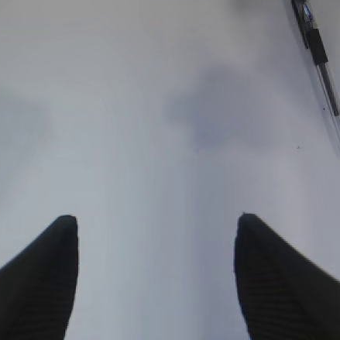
[request] How close are the fingertips to the pen at (324, 69), distance-wise?
[reply] 26.8 centimeters
